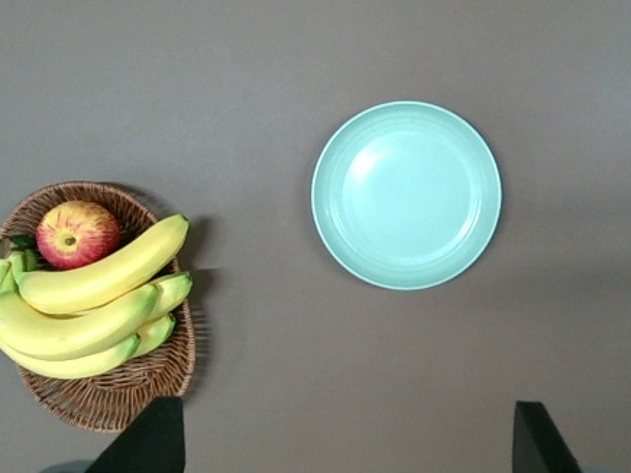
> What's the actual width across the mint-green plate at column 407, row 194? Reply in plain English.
To fit around the mint-green plate at column 407, row 194, the fingers should spread 0.198 meters.
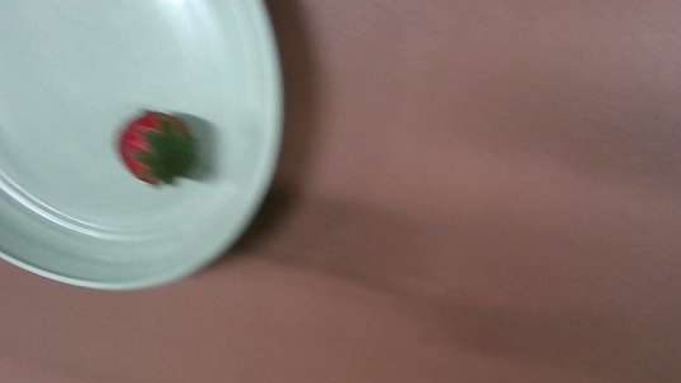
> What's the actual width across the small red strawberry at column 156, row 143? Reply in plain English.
To fit around the small red strawberry at column 156, row 143, the fingers should spread 0.030 meters.
